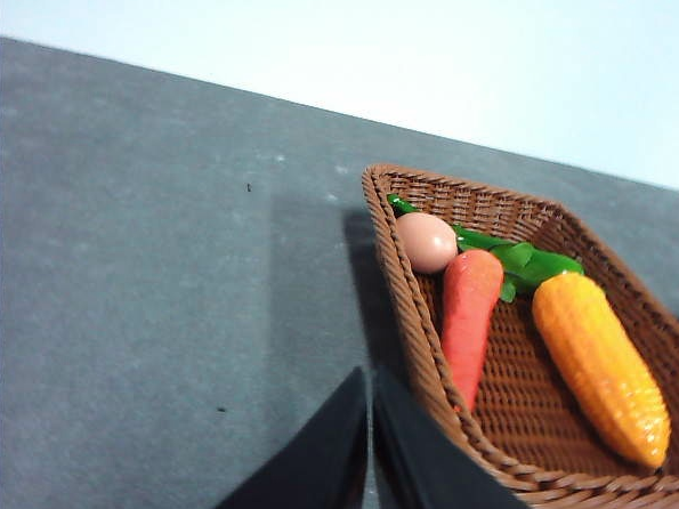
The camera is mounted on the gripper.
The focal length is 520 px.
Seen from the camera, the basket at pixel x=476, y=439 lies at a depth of 20.6 centimetres.
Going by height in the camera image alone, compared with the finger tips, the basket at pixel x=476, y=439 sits lower.
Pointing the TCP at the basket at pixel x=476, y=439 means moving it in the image down.
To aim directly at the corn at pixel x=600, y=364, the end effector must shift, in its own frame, down.
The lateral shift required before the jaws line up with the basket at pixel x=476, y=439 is 4.1 centimetres to the right.
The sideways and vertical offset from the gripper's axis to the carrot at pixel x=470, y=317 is 6.1 centimetres to the right and 7.6 centimetres down.
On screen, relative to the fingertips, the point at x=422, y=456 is lower.
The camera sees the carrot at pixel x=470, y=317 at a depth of 31.9 centimetres.
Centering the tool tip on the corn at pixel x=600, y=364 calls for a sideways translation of 13.4 centimetres to the right.
